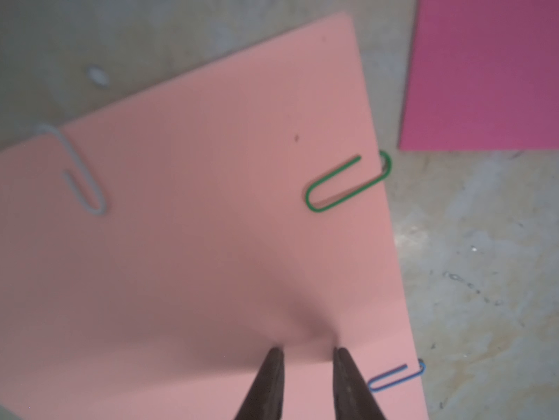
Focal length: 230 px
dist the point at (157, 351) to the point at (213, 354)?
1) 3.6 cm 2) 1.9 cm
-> 2)
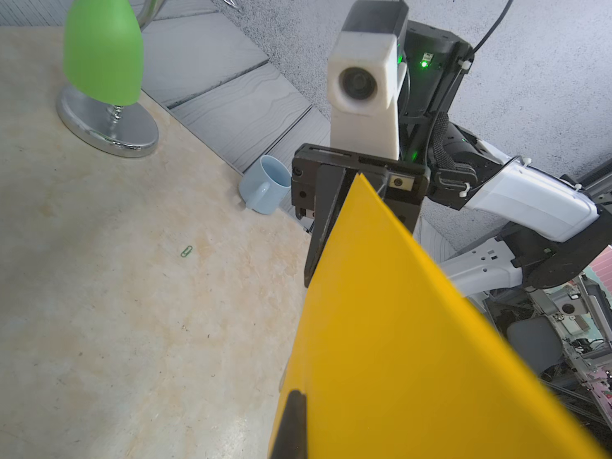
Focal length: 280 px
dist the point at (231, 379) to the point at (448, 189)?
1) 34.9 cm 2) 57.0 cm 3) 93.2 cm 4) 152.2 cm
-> 1)
